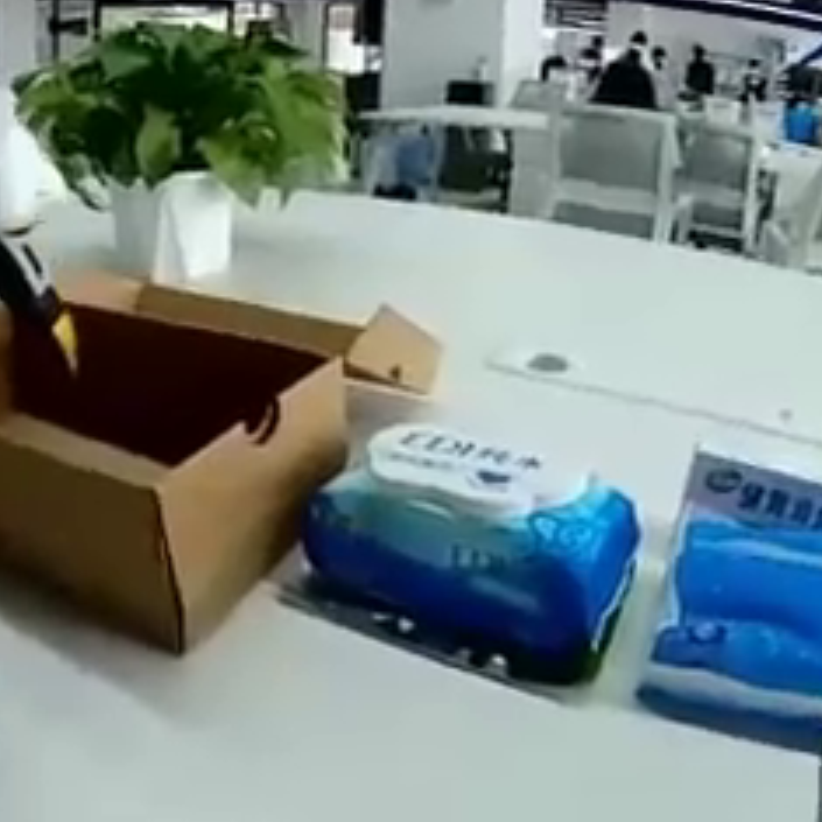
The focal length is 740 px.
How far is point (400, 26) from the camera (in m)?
5.519
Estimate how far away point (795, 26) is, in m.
5.109
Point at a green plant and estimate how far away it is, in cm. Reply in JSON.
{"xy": [166, 103], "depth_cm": 70.9}
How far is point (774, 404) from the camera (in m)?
0.573
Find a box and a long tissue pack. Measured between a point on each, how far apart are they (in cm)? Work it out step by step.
Box: at (225, 445), depth ≈ 31.1 cm
Long tissue pack: at (498, 543), depth ≈ 31.1 cm
Offset across the image ≈ 12.4 cm
Depth offset = 31.1 − 31.1 = 0.0 cm
Distance = √(offset across the image² + depth offset²) = √(12.4² + 0.0²) = 12.4 cm
